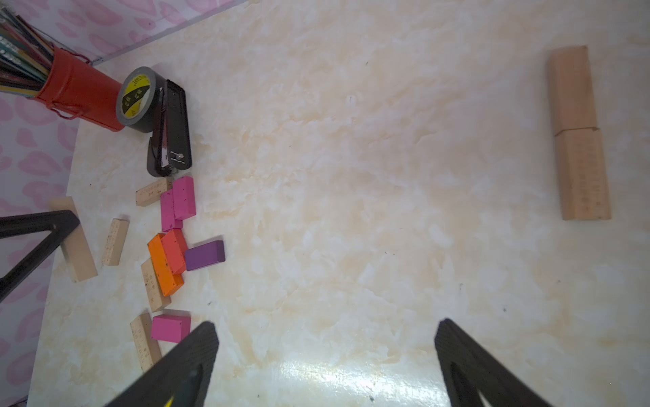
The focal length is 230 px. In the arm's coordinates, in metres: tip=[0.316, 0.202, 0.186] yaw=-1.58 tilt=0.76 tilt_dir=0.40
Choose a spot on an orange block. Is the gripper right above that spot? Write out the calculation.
Orange block: pixel (170, 282)
Where the gripper would land: (378, 288)
Gap right in the picture ≈ -0.302 m
Gap up in the picture ≈ -0.004 m
Picture right, in the arm's axes = (cos(yaw), sin(yaw)) = (cos(-1.58), sin(-1.58)) = (-0.009, -1.000)
Picture up, in the arm's axes = (-sin(yaw), cos(yaw)) = (1.000, -0.009)
Move = gap right × picture right + gap up × picture up = -0.302 × (-0.009, -1.000) + (-0.004) × (1.000, -0.009) = (-0.001, 0.302) m
Target = tip + move = (0.316, 0.202) + (-0.001, 0.302) = (0.315, 0.504) m
Length of the move = √((-0.001)² + 0.302²) = 0.302 m
Lined up (within 0.02 m)? 0.302 ≥ 0.02, so no
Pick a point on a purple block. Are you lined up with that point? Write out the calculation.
Purple block: pixel (206, 255)
Where the gripper would land: (378, 288)
Gap right in the picture ≈ -0.235 m
Gap up in the picture ≈ 0.033 m
Picture right, in the arm's axes = (cos(yaw), sin(yaw)) = (cos(-1.58), sin(-1.58)) = (-0.009, -1.000)
Picture up, in the arm's axes = (-sin(yaw), cos(yaw)) = (1.000, -0.009)
Move = gap right × picture right + gap up × picture up = -0.235 × (-0.009, -1.000) + 0.033 × (1.000, -0.009) = (0.035, 0.235) m
Target = tip + move = (0.316, 0.202) + (0.035, 0.235) = (0.351, 0.437) m
Length of the move = √(0.035² + 0.235²) = 0.238 m
Lined up (within 0.02 m)? 0.238 ≥ 0.02, so no
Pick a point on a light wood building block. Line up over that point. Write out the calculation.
Light wood building block: pixel (75, 248)
Where the gripper would land: (378, 288)
Gap right in the picture ≈ -0.260 m
Gap up in the picture ≈ 0.037 m
Picture right, in the arm's axes = (cos(yaw), sin(yaw)) = (cos(-1.58), sin(-1.58)) = (-0.009, -1.000)
Picture up, in the arm's axes = (-sin(yaw), cos(yaw)) = (1.000, -0.009)
Move = gap right × picture right + gap up × picture up = -0.260 × (-0.009, -1.000) + 0.037 × (1.000, -0.009) = (0.039, 0.260) m
Target = tip + move = (0.316, 0.202) + (0.039, 0.260) = (0.355, 0.462) m
Length of the move = √(0.039² + 0.260²) = 0.263 m
Lined up before moving (within 0.02 m)? 0.263 ≥ 0.02, so no
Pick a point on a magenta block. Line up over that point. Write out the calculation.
Magenta block: pixel (183, 184)
Where the gripper would land: (378, 288)
Gap right in the picture ≈ -0.290 m
Gap up in the picture ≈ 0.135 m
Picture right, in the arm's axes = (cos(yaw), sin(yaw)) = (cos(-1.58), sin(-1.58)) = (-0.009, -1.000)
Picture up, in the arm's axes = (-sin(yaw), cos(yaw)) = (1.000, -0.009)
Move = gap right × picture right + gap up × picture up = -0.290 × (-0.009, -1.000) + 0.135 × (1.000, -0.009) = (0.138, 0.289) m
Target = tip + move = (0.316, 0.202) + (0.138, 0.289) = (0.454, 0.491) m
Length of the move = √(0.138² + 0.289²) = 0.320 m
Lined up before moving (within 0.02 m)? 0.320 ≥ 0.02, so no
